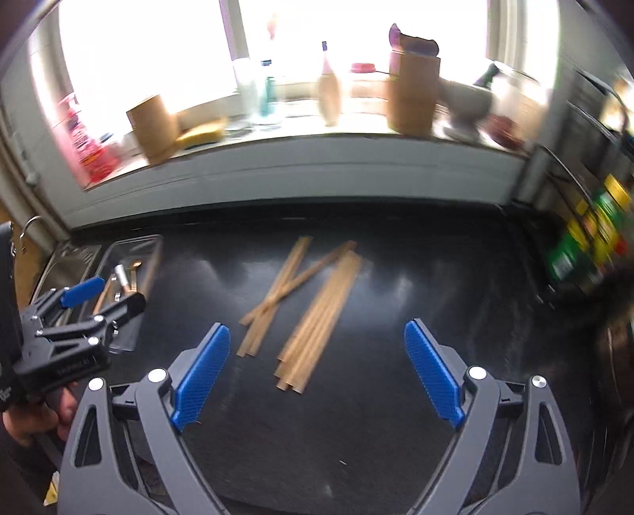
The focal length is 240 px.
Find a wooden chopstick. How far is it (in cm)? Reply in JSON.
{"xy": [348, 245], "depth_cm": 43.2}
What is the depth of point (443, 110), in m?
0.31
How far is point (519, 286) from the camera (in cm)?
34.1
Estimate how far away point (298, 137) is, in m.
0.36
